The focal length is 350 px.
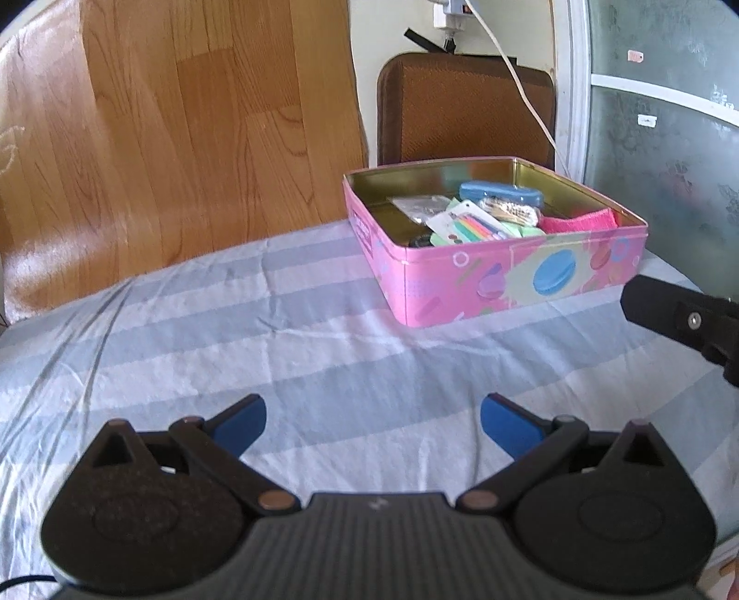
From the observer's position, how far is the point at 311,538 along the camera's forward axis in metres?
0.047

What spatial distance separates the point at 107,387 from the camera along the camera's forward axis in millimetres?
239

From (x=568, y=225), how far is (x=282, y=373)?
40.7 centimetres

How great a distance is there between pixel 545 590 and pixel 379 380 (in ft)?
0.703

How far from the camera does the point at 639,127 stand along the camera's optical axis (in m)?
0.377

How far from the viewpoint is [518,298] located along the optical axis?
0.288 m

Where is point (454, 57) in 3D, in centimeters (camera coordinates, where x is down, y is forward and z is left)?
(-41.8, 43.3, -12.0)

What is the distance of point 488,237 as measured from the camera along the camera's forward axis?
0.328 meters

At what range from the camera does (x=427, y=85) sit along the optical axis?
451mm

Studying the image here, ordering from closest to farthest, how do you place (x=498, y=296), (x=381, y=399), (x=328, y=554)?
(x=328, y=554), (x=381, y=399), (x=498, y=296)

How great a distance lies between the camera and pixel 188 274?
1.317ft

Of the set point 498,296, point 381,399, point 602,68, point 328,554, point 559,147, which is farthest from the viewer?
point 559,147

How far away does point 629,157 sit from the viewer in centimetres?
42.5

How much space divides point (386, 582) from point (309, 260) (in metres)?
0.379

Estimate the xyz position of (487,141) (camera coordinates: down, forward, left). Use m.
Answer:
(-0.305, 0.529, -0.187)

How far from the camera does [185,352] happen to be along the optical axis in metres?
0.277

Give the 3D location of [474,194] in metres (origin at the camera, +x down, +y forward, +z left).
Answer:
(-0.181, 0.478, -0.139)

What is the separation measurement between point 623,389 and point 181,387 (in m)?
0.351

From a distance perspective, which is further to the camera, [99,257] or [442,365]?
[99,257]

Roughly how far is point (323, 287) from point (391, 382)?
142 millimetres

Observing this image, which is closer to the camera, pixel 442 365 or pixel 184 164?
pixel 442 365

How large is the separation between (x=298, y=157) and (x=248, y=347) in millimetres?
336

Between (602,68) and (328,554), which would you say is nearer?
(328,554)
